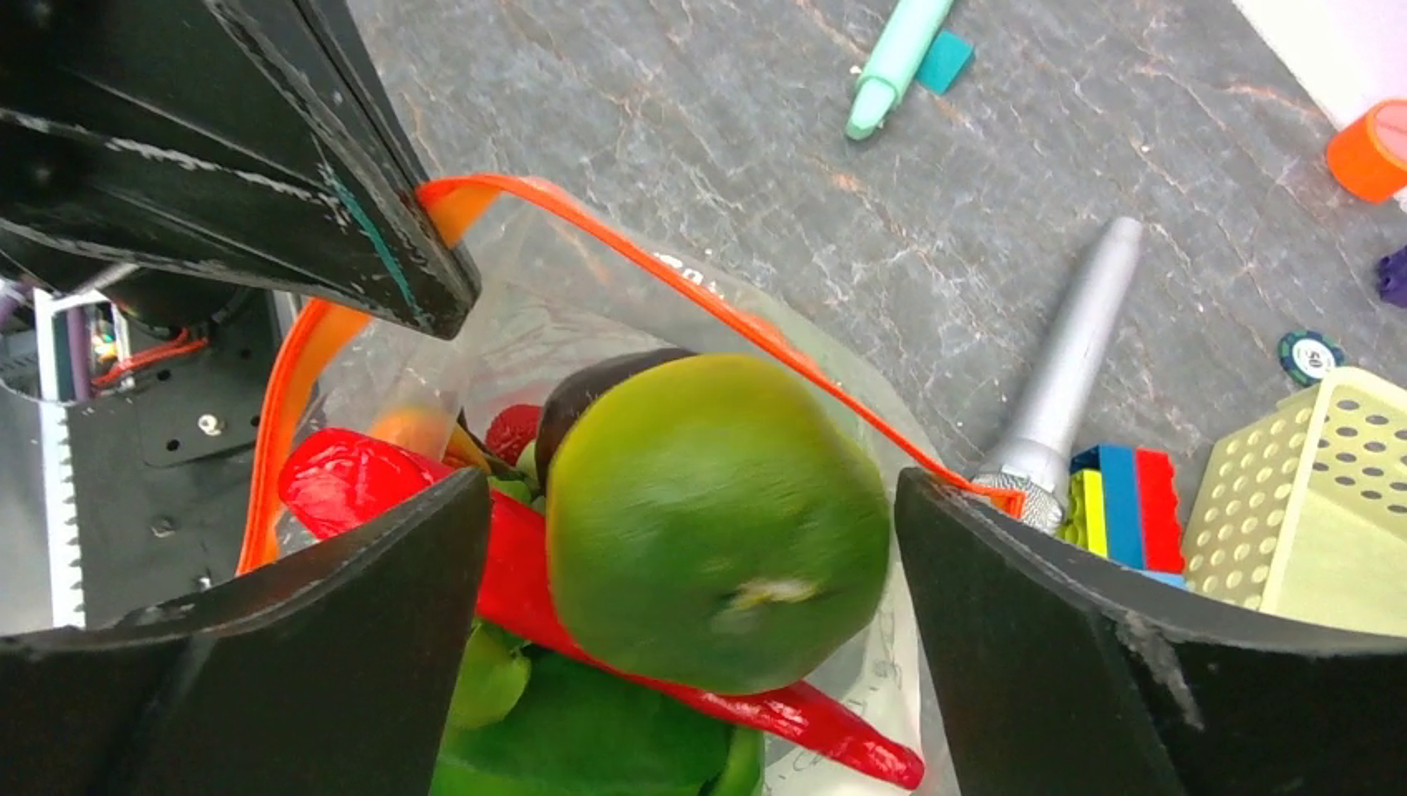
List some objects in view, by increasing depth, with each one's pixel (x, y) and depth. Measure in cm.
1. red chili pepper: [337, 481], 16.0 cm
2. yellow plastic basket: [1299, 511], 31.3 cm
3. silver microphone: [1032, 456], 35.3 cm
4. colorful toy block: [1140, 529], 35.7 cm
5. light green marker: [860, 128], 45.1 cm
6. teal eraser: [948, 55], 48.0 cm

